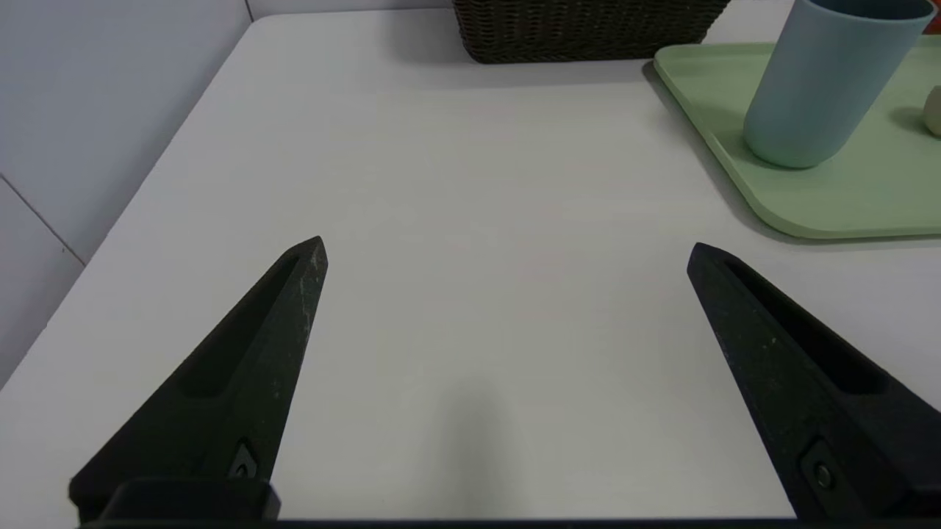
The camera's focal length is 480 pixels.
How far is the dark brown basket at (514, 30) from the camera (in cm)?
46.4
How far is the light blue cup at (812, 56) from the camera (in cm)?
29.5
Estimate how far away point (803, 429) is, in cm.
8.0
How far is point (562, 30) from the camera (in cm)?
44.0
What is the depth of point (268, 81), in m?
0.46
